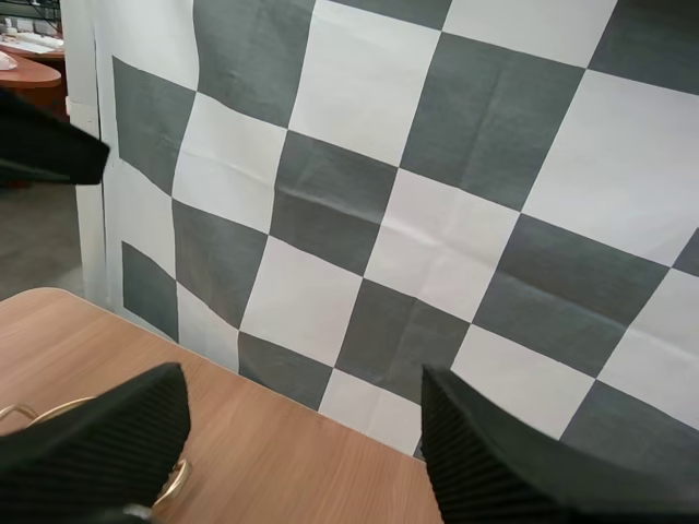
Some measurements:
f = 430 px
The depth of the point at x=448, y=419 is 9.2 centimeters.
Looking through the camera, the point at x=363, y=207 is about 56.0 centimeters away.
Of the point at x=585, y=156 and the point at x=407, y=334, nearest the camera position is the point at x=585, y=156.
The point at x=192, y=194 lies at roughly 63.1 centimeters from the camera.
The point at x=623, y=157 sits 43.0 centimeters from the camera.
